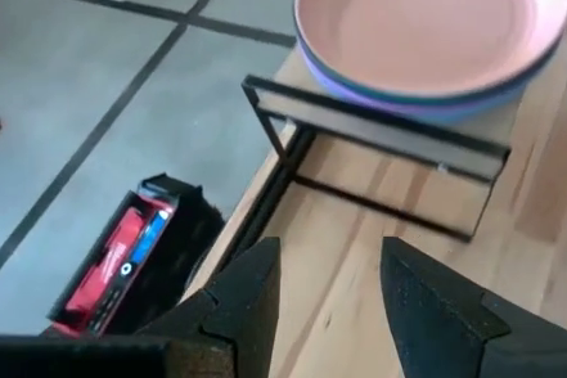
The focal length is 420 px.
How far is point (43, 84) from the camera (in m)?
2.114
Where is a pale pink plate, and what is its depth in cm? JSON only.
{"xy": [428, 21], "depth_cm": 32.1}
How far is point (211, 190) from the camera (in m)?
1.561
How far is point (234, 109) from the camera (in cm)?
173.8
